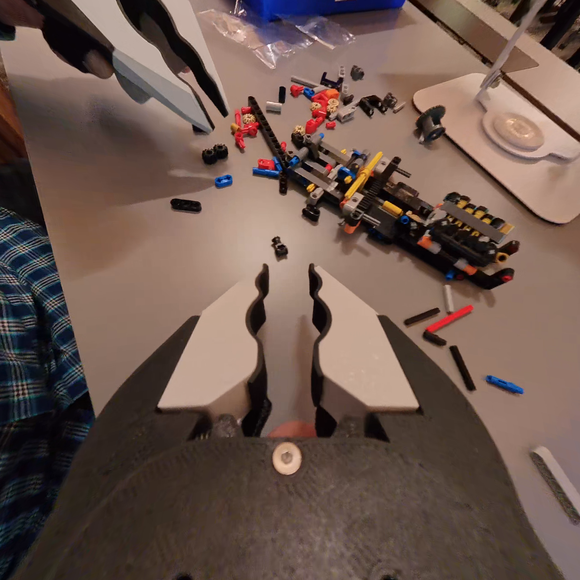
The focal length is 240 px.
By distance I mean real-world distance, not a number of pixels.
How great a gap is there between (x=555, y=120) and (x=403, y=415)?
0.504 meters

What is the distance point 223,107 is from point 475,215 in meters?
0.220

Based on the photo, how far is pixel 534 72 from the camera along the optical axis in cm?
37.9

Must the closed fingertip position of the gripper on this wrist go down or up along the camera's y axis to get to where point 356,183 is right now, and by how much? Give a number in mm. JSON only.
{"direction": "up", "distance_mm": 71}

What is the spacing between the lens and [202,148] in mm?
225

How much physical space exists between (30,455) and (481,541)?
0.206 m

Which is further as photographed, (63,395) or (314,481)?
(63,395)

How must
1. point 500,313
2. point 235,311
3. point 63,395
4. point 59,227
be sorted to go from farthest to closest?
1. point 500,313
2. point 59,227
3. point 63,395
4. point 235,311

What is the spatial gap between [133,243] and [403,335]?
18.8 cm

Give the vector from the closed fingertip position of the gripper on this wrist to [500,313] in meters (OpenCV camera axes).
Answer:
(0.172, 0.034, 0.047)

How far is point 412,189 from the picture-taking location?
9.09 inches

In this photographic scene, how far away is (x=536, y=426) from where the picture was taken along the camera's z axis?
16.7 centimetres

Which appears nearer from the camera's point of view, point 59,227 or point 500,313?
point 59,227

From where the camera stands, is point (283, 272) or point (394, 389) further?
point (283, 272)

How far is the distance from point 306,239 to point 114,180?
0.536ft

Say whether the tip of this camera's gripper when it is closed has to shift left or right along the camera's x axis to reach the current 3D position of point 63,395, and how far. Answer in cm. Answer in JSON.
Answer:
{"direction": "left", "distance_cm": 13.5}

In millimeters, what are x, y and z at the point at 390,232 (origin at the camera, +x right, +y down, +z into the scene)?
(83, -48, 202)

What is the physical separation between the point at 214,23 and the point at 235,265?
1.112 ft

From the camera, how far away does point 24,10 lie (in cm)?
15.6

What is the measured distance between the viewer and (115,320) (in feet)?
0.515

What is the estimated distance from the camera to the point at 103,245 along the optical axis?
0.176 metres

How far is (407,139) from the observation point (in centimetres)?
27.2

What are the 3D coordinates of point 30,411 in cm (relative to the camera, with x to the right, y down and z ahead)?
(-13.3, 6.2, 12.5)

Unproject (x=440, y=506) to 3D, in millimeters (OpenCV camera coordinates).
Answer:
(27, 39, 43)

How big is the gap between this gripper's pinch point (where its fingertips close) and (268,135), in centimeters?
15.8

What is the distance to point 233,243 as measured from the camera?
0.628 feet

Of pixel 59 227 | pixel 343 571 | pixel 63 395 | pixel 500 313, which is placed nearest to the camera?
pixel 343 571
